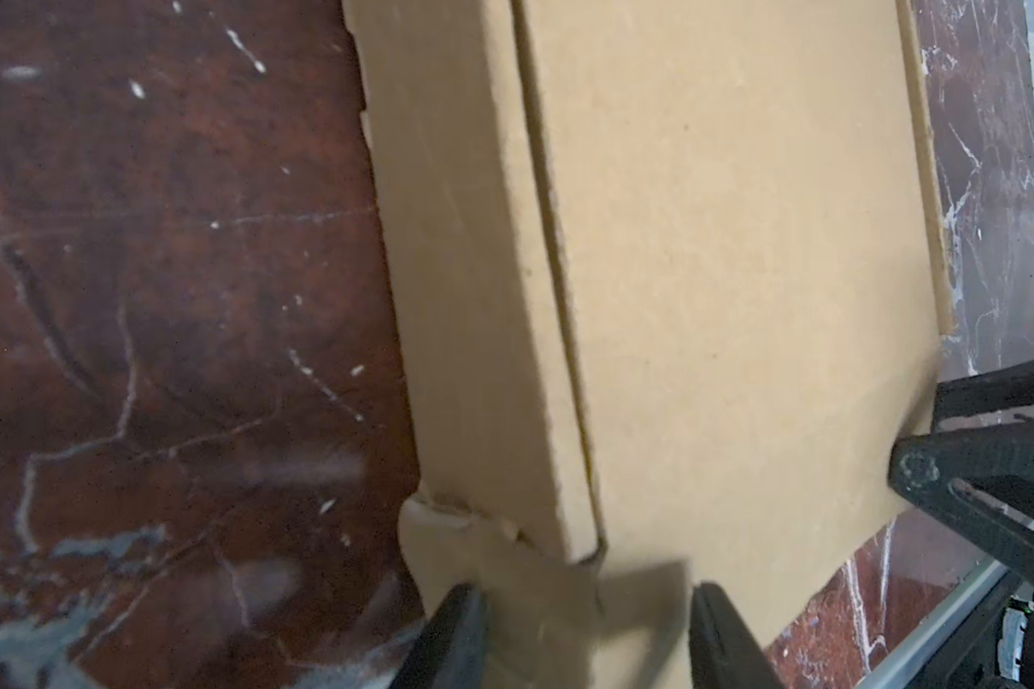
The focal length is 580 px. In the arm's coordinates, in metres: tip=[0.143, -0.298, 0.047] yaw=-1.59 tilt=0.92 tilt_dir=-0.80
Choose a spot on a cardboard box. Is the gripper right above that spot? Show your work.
Cardboard box: at (628, 16)
Going straight down, the gripper lands at: (588, 614)
Error right in the image ≈ -0.003 m
Error up in the image ≈ 0.093 m
Image right, in the arm's axes = (cos(yaw), sin(yaw)) = (cos(-1.59), sin(-1.59)) = (-0.019, -1.000)
Image up, in the arm's axes = (-sin(yaw), cos(yaw)) = (1.000, -0.019)
Move = error right × image right + error up × image up = -0.003 × (-0.019, -1.000) + 0.093 × (1.000, -0.019) = (0.093, 0.001) m
Goal = tip + move = (0.143, -0.298) + (0.093, 0.001) = (0.236, -0.297) m
Distance to move = √(0.093² + 0.001²) = 0.093 m
Lined up (within 0.02 m)? 0.093 ≥ 0.02, so no
